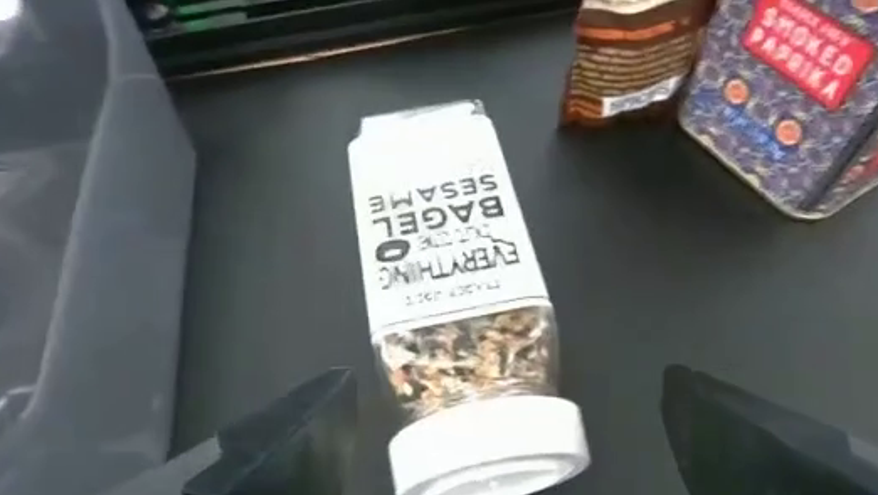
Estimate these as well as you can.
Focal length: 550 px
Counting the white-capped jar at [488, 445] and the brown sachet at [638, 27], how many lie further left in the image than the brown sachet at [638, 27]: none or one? one
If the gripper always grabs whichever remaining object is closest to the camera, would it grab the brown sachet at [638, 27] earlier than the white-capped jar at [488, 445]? no
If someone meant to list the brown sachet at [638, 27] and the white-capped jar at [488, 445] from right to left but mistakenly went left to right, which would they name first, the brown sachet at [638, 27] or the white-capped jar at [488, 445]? the white-capped jar
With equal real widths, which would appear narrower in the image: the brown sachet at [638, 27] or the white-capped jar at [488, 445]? the brown sachet
